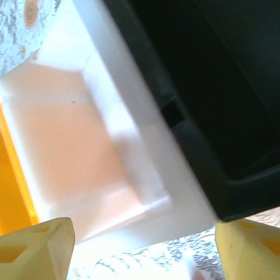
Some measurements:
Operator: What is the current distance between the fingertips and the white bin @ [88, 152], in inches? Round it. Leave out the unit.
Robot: 4
